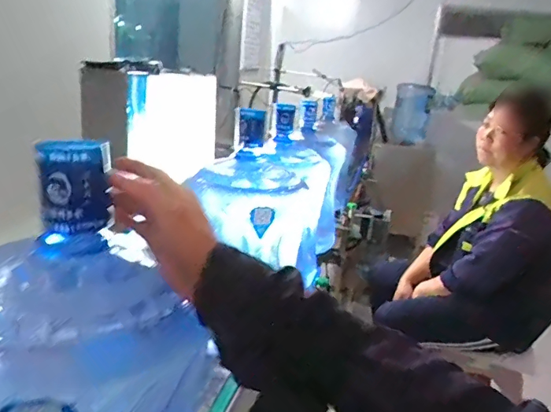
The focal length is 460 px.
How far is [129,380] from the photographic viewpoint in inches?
20.59

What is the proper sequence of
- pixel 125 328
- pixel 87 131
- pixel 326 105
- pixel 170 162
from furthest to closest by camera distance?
pixel 326 105 → pixel 170 162 → pixel 87 131 → pixel 125 328

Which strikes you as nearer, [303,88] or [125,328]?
[125,328]

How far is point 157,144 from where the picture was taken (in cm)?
192.2

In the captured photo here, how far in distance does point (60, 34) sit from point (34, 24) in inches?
4.50

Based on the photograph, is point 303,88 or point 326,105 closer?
point 326,105

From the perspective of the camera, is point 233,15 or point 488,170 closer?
point 488,170

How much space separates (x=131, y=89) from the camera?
1.210 metres

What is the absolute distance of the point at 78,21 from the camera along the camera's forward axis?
1937mm

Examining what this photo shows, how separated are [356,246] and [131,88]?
122.8cm

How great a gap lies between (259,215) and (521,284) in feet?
3.378

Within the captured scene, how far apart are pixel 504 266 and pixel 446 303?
0.850ft

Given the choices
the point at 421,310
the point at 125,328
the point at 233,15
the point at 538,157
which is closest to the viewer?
the point at 125,328

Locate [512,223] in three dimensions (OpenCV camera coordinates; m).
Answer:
(0.686, 0.051, 1.330)

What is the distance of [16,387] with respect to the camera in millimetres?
458

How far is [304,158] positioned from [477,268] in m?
0.655

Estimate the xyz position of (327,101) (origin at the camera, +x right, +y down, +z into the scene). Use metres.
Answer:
(0.256, -0.513, 2.246)

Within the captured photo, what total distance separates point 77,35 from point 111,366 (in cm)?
182.9

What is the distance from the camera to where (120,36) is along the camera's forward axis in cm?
236.0

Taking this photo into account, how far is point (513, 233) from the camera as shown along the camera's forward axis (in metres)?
1.308

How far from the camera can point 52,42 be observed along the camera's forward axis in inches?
78.56

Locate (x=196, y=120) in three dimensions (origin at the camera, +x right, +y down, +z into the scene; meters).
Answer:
(-0.326, -0.352, 1.895)

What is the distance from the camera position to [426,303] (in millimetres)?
1605
